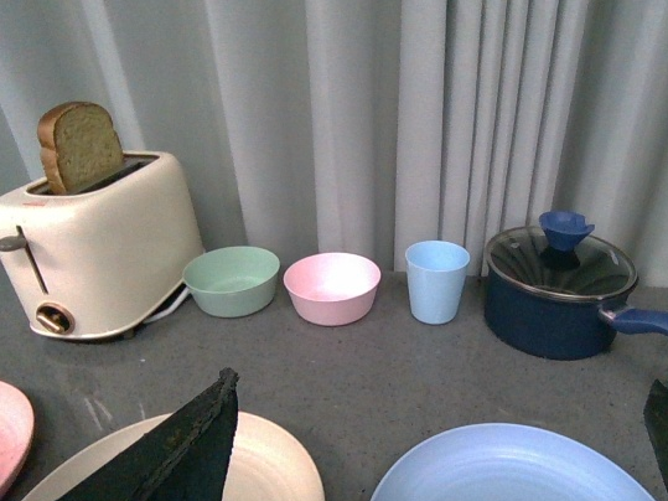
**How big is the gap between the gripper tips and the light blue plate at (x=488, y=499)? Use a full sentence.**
Measured from the fingertips, the light blue plate at (x=488, y=499) is 32.6 centimeters away.

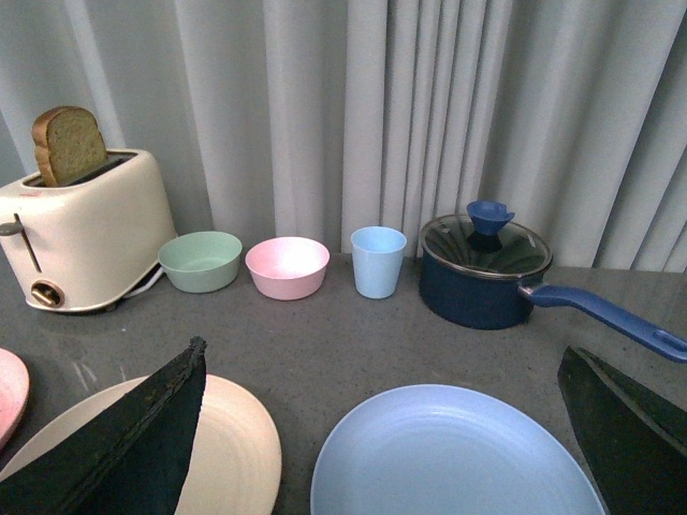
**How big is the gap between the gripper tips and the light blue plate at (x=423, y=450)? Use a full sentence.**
Measured from the fingertips, the light blue plate at (x=423, y=450) is 32.6 centimeters away.

